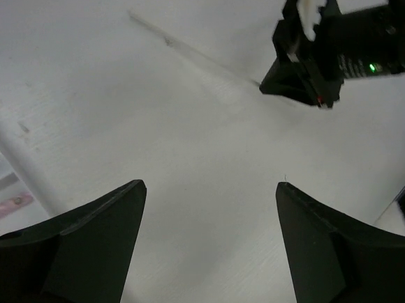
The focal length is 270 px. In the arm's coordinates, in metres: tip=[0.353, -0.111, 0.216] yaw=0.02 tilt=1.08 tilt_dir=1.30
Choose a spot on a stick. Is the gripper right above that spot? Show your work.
Stick: pixel (189, 48)
Spot straight below the gripper: (139, 187)
Offset right in the image ≈ 0.055 m
Offset up in the image ≈ 0.183 m
Image right, in the arm's axes = (cos(yaw), sin(yaw)) = (cos(0.02), sin(0.02)) = (1.000, 0.020)
Image up, in the arm's axes = (-sin(yaw), cos(yaw)) = (-0.020, 1.000)
Move = offset right · image right + offset up · image up = 0.055 · (1.000, 0.020) + 0.183 · (-0.020, 1.000) = (0.051, 0.184) m
New position = tip + move = (0.353, -0.111) + (0.051, 0.184) = (0.404, 0.073) m
Length of the move = √(0.051² + 0.184²) = 0.191 m
Lined up (within 0.02 m)? 0.191 ≥ 0.02, so no
